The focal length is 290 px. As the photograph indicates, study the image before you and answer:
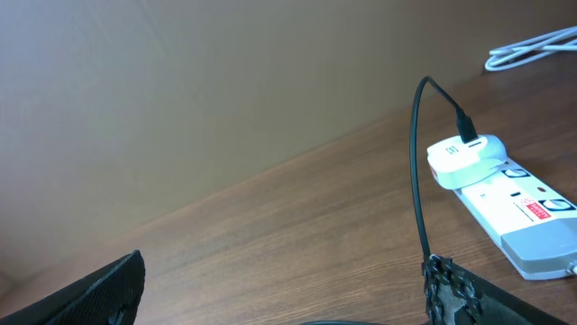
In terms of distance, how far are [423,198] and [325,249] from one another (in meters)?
0.135

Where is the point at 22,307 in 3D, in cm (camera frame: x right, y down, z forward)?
(-60.3, 33.4, 66.5)

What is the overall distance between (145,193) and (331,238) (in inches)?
20.26

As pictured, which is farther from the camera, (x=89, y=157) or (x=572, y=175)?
(x=89, y=157)

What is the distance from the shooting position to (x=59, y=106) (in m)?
0.611

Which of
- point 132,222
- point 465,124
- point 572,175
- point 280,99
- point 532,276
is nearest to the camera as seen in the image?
point 532,276

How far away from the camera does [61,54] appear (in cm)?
56.3

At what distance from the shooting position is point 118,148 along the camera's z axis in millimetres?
651

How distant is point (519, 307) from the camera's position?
62 millimetres

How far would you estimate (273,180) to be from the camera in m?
0.599

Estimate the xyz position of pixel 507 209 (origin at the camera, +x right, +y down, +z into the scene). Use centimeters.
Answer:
(19.9, 4.3, 26.0)

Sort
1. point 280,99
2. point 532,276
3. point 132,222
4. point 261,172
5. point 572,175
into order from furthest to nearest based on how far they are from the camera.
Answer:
point 132,222
point 261,172
point 280,99
point 572,175
point 532,276

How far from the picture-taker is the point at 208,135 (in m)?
0.629

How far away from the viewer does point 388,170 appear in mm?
439

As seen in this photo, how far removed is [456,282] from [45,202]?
3.005 feet

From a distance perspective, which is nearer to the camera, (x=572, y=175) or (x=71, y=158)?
(x=572, y=175)

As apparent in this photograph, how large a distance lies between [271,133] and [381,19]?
0.297 meters

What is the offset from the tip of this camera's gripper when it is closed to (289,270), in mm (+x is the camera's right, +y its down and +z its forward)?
(5, 100, 266)

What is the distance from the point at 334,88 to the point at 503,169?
33.9cm

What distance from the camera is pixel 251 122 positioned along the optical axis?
612 millimetres

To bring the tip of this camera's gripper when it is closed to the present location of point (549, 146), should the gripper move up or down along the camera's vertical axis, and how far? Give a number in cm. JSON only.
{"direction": "up", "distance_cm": 5.2}

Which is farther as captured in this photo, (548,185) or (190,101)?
(190,101)

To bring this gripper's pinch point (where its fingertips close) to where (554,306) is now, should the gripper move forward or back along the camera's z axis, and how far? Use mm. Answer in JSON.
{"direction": "forward", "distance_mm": 112}

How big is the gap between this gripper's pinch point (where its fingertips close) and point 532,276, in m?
0.237

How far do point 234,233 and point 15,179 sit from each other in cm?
60.1

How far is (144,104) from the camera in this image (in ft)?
1.981

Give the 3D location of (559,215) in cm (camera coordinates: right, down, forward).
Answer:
(22.2, 4.4, 23.5)
